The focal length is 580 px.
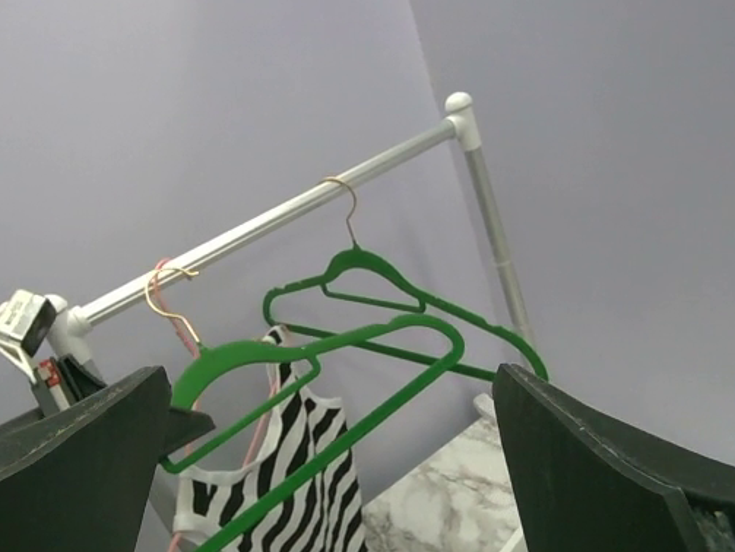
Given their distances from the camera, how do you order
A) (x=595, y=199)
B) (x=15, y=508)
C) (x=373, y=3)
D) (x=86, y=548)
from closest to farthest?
(x=15, y=508) < (x=86, y=548) < (x=595, y=199) < (x=373, y=3)

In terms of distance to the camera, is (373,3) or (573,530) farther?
(373,3)

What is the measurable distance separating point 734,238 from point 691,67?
187 millimetres

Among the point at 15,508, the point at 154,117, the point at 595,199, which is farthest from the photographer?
the point at 595,199

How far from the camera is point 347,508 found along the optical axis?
0.773 m

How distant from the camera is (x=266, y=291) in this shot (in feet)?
2.641

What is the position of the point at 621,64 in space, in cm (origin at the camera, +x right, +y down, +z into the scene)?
(27.8, -23.0, 64.2)

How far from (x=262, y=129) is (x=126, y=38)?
0.622ft

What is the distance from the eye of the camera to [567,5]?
66.2 centimetres

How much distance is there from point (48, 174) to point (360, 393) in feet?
1.791

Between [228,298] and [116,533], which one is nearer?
[116,533]

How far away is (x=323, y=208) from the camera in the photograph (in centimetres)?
83.0

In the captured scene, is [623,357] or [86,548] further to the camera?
[623,357]

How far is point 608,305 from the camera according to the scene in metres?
0.825

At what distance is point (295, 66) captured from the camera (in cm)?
77.4

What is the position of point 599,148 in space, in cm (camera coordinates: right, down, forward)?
(28.4, -15.6, 71.6)

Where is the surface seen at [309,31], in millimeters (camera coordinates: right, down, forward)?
(-78, -325, 776)

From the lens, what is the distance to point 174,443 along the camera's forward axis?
42.5 cm

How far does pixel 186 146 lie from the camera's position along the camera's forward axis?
71.3cm

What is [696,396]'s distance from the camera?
76.6 centimetres

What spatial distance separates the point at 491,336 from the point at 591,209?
367 millimetres

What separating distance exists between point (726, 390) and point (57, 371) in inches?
29.63

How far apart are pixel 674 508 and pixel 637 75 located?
26.32 inches
